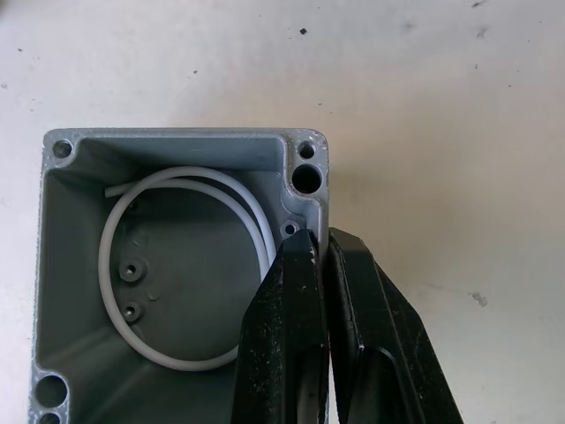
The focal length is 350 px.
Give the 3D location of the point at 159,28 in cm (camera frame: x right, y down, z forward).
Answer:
(-5.0, -7.4, 13.9)

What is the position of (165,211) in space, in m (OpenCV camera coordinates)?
(-0.040, 0.000, 0.117)

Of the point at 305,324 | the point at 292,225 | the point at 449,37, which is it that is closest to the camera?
the point at 305,324

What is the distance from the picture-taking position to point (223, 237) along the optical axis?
4.54 inches

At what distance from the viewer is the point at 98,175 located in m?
0.102

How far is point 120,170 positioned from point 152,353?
5.8 cm

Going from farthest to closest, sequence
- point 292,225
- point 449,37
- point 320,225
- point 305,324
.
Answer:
1. point 449,37
2. point 292,225
3. point 320,225
4. point 305,324

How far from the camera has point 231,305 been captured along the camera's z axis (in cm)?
11.6

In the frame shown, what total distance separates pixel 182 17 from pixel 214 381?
0.448 feet

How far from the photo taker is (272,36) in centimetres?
13.6

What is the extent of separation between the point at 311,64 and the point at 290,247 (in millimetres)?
86

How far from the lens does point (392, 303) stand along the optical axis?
6.8cm

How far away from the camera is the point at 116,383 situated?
0.100 meters

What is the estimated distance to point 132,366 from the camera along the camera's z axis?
107 millimetres

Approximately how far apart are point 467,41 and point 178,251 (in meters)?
0.132

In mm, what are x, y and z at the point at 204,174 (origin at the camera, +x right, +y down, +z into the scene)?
(-25, -12, 112)

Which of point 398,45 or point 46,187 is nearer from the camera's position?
point 46,187

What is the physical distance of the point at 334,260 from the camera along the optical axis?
7.9cm

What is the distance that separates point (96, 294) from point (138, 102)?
0.075 metres

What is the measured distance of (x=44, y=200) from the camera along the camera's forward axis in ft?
0.290

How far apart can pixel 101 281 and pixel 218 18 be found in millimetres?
108

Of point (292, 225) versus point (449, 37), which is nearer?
point (292, 225)

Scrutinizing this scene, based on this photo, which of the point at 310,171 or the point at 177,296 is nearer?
the point at 310,171
